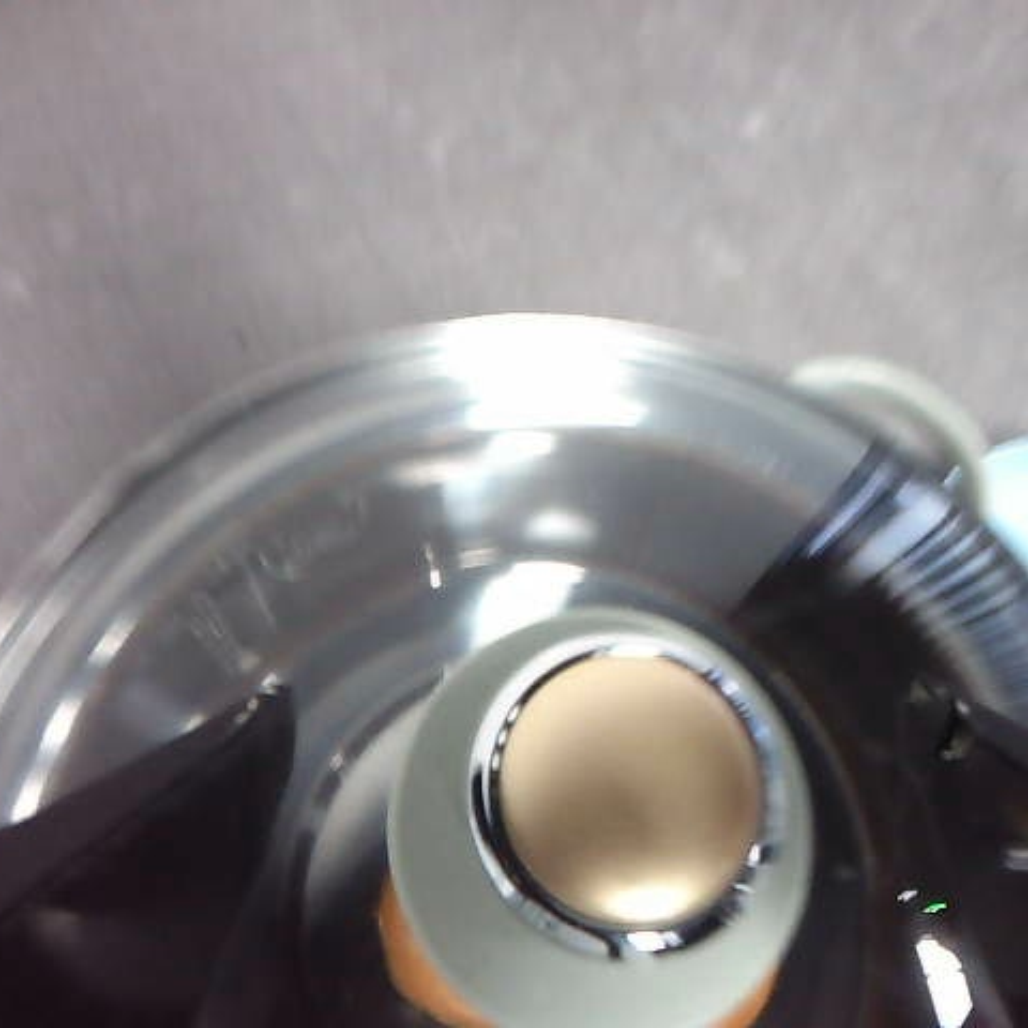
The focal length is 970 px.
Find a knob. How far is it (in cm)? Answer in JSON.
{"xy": [628, 804], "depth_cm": 14.5}
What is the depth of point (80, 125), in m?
0.425
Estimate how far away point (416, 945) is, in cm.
15.2
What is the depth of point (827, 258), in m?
0.449
